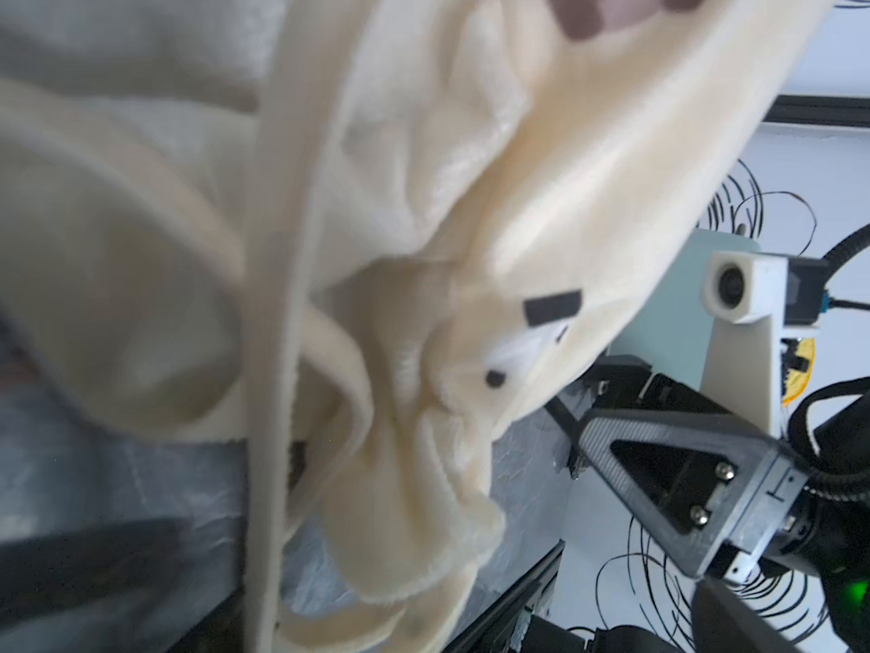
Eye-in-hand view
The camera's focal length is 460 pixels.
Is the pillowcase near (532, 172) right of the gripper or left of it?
right

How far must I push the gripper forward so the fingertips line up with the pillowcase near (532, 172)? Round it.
about 2 centimeters

